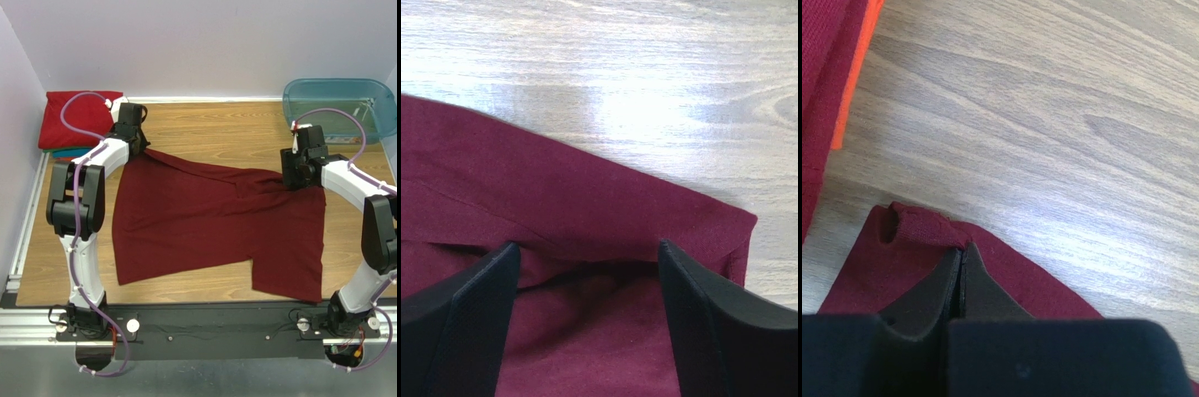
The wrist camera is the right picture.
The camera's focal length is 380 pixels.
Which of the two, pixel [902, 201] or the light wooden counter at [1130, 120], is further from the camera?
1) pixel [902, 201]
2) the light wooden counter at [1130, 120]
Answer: 2)
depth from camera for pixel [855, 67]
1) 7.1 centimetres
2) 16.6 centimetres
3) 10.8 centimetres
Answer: 2)
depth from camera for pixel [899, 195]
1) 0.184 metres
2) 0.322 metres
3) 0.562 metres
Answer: 1)
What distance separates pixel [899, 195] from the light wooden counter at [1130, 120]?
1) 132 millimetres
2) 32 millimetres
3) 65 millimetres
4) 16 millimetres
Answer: 1)
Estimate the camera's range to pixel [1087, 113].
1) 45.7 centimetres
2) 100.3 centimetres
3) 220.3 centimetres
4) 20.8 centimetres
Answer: 4)
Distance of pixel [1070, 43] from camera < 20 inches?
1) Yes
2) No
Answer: 1)
